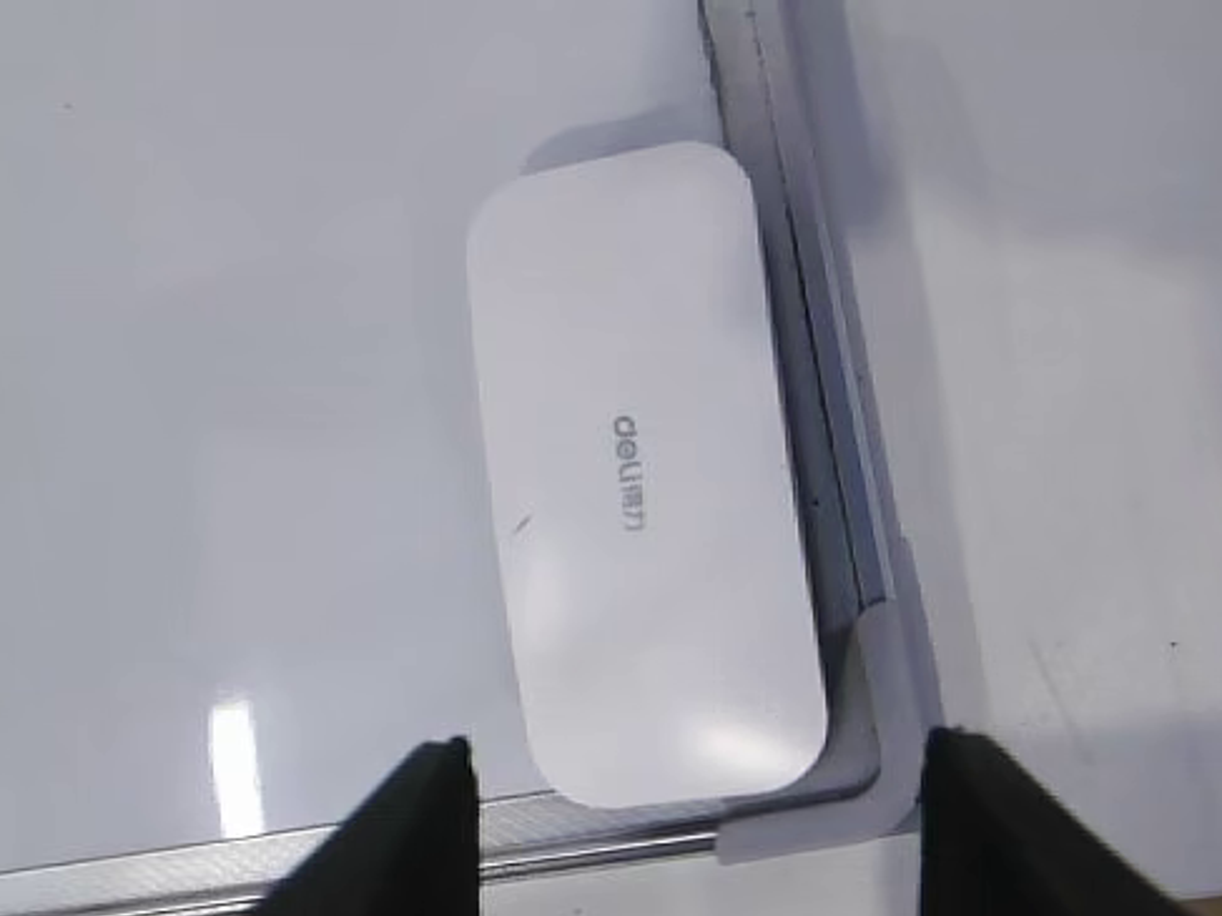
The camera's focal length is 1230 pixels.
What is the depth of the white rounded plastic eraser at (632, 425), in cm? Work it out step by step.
Physical size ≈ 13.0 cm
Endpoints: (594, 161), (686, 799)
Size in the image = √((686 - 594)² + (799 - 161)²) = 645 px
Distance = focal length × physical size / size in the image = 1230 × 13.0 / 645 = 24.8 cm
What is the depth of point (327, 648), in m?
0.290
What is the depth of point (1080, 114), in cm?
26.5
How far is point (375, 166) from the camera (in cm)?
29.3
